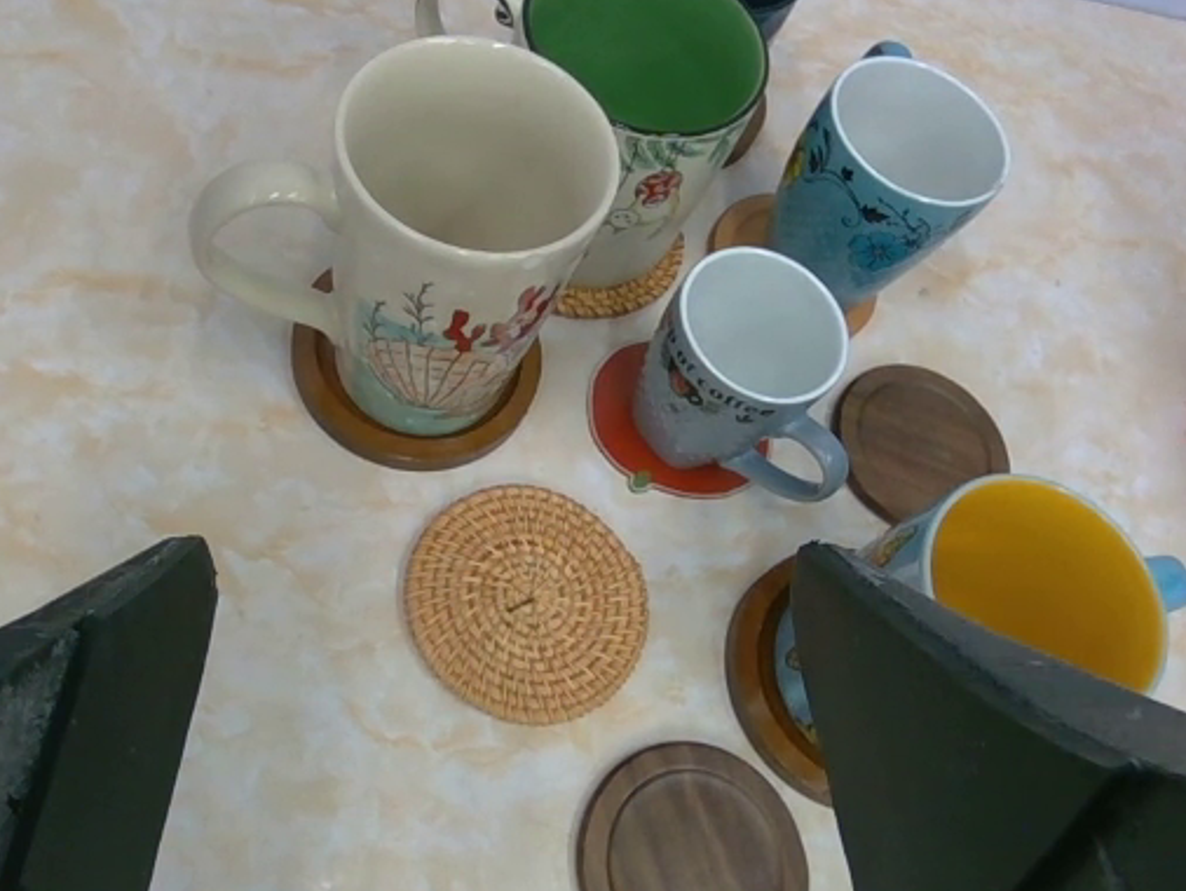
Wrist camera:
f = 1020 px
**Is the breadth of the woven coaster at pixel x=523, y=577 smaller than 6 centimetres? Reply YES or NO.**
NO

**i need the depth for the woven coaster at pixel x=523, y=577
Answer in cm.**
41.1 centimetres

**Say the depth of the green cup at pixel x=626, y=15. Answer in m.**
0.432 metres

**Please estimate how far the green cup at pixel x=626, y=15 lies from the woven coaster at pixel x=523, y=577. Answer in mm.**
242 millimetres

